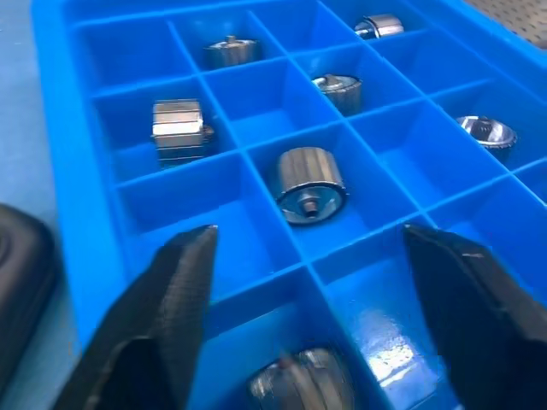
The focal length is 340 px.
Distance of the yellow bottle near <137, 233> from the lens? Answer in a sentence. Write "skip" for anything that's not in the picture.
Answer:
skip
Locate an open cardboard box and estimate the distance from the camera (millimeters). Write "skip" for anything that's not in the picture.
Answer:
skip
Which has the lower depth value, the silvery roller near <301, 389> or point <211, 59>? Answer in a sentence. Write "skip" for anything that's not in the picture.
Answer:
The silvery roller near <301, 389> is closest.
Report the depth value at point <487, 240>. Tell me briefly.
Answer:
Maybe 154 millimetres.
